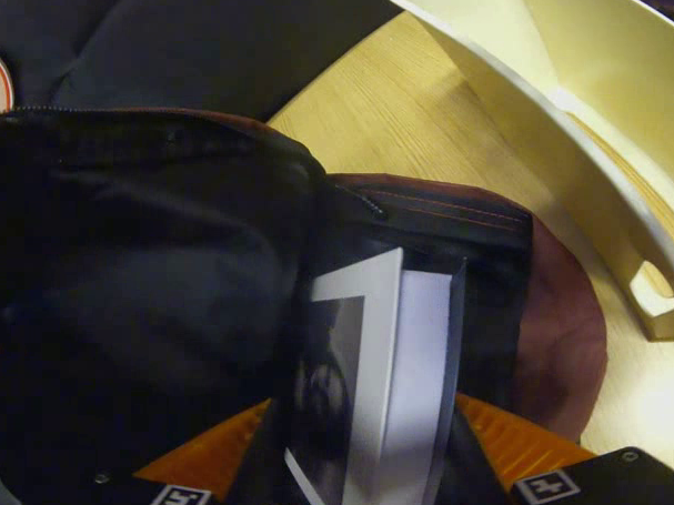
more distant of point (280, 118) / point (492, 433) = Point (280, 118).
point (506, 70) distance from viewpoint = 0.11 m.
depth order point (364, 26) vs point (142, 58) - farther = Point (364, 26).
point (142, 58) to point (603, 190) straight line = 0.44 m.
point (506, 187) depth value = 0.26 m.
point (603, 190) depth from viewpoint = 0.11 m.
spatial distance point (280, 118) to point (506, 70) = 0.44 m.
